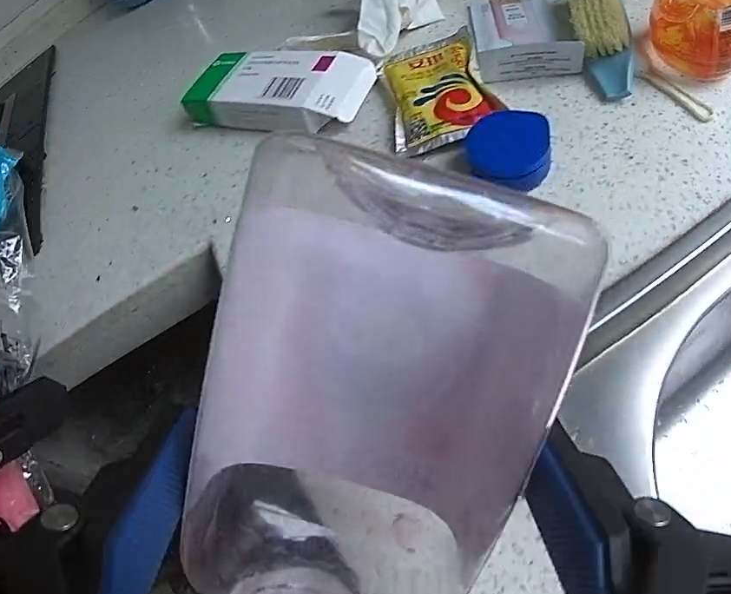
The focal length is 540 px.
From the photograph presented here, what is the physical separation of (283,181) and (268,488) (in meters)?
0.057

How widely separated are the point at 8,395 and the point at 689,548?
0.176 m

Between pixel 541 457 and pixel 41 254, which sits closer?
pixel 541 457

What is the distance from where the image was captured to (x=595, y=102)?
0.275 m

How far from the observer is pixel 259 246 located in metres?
0.088

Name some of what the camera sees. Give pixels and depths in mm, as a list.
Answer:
- medicine box [279, 91]: 322 mm

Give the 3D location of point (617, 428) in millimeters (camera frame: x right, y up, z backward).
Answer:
(103, -55, -196)

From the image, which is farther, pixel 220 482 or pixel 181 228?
pixel 181 228

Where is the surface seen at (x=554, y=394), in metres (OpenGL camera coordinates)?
(0.034, -0.018, -0.090)

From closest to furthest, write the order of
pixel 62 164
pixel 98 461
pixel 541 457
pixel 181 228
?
pixel 541 457 < pixel 181 228 < pixel 62 164 < pixel 98 461

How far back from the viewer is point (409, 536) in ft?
0.316

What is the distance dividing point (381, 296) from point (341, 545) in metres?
0.051

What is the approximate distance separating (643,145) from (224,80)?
280 millimetres

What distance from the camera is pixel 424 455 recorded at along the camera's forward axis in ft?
0.304

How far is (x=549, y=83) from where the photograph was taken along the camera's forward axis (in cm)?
29.3

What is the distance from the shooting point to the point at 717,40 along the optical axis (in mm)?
229

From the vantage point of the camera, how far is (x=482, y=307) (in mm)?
87

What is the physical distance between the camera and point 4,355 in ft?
0.501
